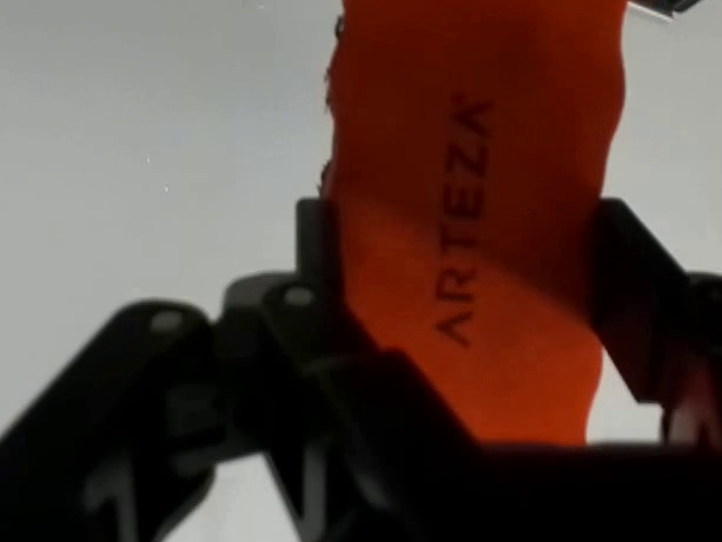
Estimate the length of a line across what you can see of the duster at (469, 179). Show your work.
Physical size ≈ 4.9 cm
Edges: (330, 169), (599, 190)
Size in the image = √((599 − 330)² + (190 − 169)²) = 270 px
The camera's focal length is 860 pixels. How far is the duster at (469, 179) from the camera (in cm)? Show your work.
Depth = focal length × physical size / size in the image = 860 × 4.9 / 270 = 15.6 cm
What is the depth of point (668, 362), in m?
0.129
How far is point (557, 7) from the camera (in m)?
0.154
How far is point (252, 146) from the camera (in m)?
0.362
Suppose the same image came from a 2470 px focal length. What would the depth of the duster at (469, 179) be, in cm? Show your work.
Depth = focal length × physical size / size in the image = 2470 × 4.9 / 270 = 44.8 cm
